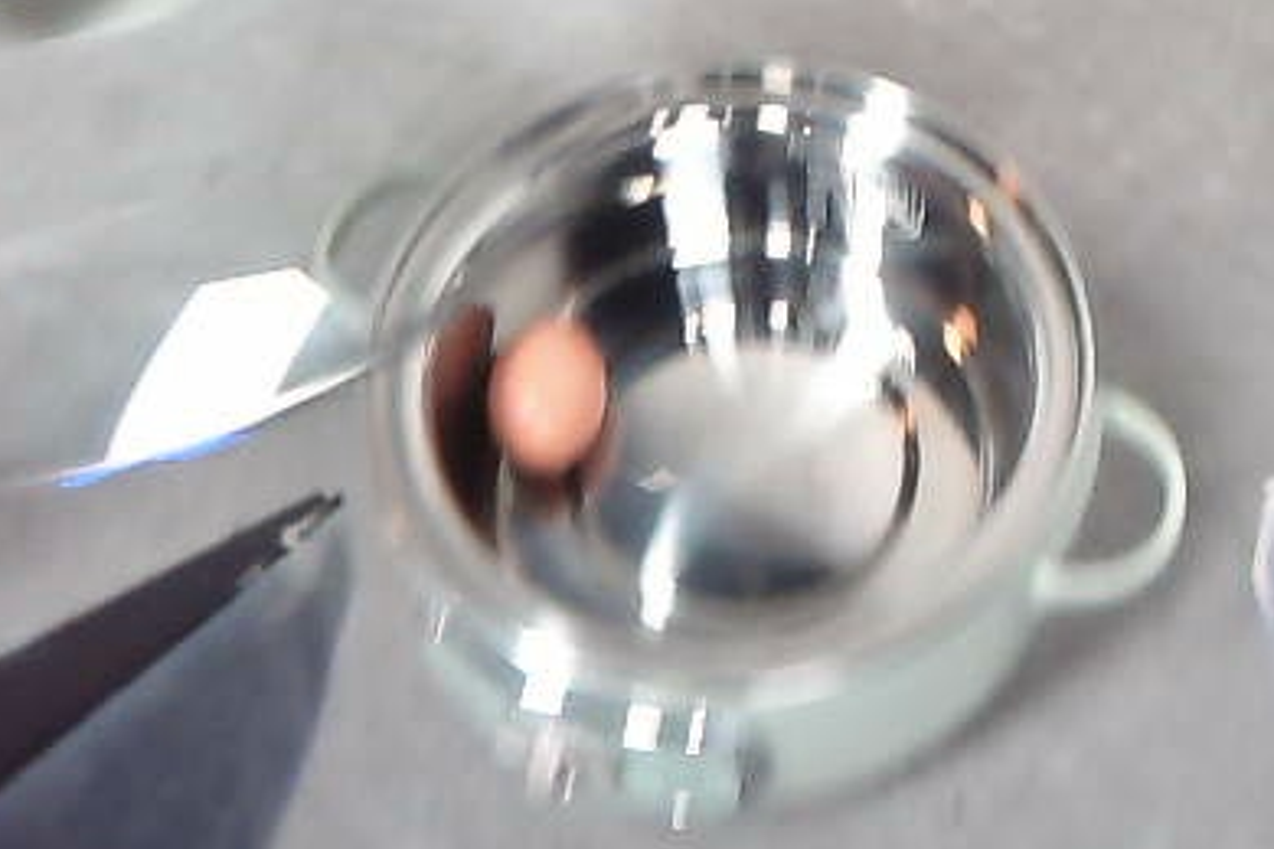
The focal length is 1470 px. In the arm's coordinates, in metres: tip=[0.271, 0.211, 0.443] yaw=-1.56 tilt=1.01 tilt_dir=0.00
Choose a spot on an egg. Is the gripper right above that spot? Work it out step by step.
Egg: pixel (547, 393)
Going straight down, the gripper lands: below the picture
Gap right in the picture ≈ -0.091 m
Gap up in the picture ≈ 0.207 m
Picture right, in the arm's axes = (cos(yaw), sin(yaw)) = (cos(-1.56), sin(-1.56)) = (0.011, -1.000)
Picture up, in the arm's axes = (-sin(yaw), cos(yaw)) = (1.000, 0.011)
Move = gap right × picture right + gap up × picture up = -0.091 × (0.011, -1.000) + 0.207 × (1.000, 0.011) = (0.206, 0.093) m
Goal = tip + move = (0.271, 0.211) + (0.206, 0.093) = (0.477, 0.304) m
Length of the move = √(0.206² + 0.093²) = 0.226 m
Lined up (within 0.02 m)? 0.226 ≥ 0.02, so no
